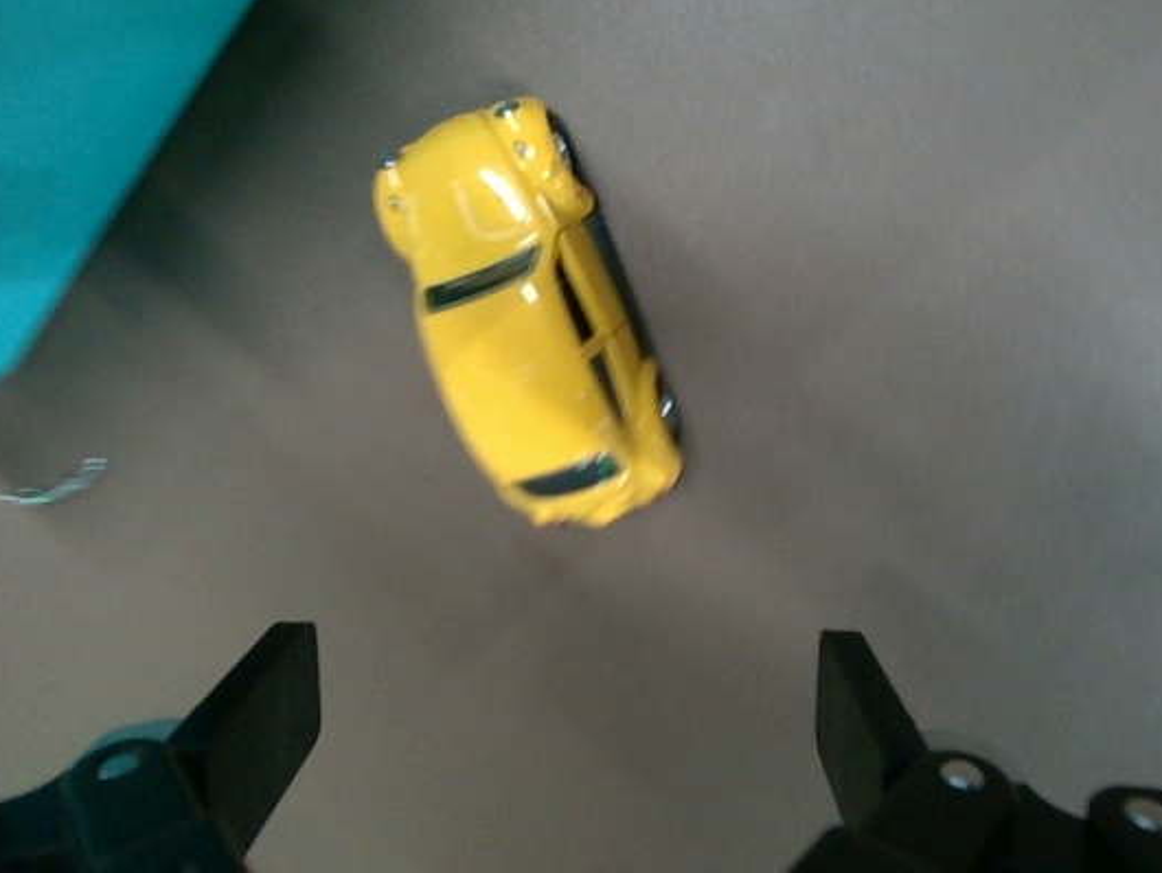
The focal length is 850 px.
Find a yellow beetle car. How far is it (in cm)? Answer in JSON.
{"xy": [564, 413], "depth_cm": 19.1}
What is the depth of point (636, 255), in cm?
21.6
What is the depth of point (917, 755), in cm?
11.4
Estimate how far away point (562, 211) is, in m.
0.196
